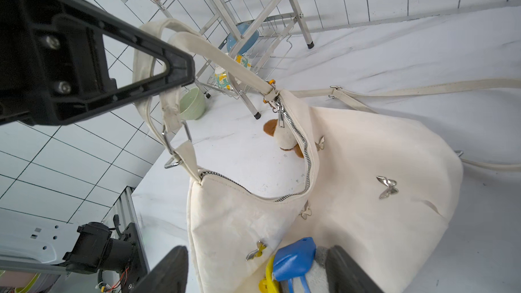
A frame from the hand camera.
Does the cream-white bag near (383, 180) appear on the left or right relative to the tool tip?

Right.

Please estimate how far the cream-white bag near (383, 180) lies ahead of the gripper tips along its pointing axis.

About 13.6 cm.

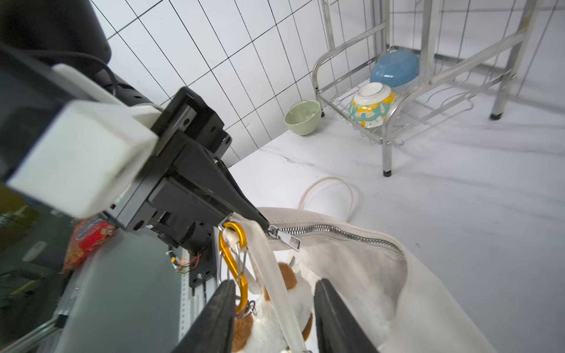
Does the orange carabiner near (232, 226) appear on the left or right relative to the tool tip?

Left.

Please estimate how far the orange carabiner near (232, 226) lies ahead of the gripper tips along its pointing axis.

About 3.9 cm.

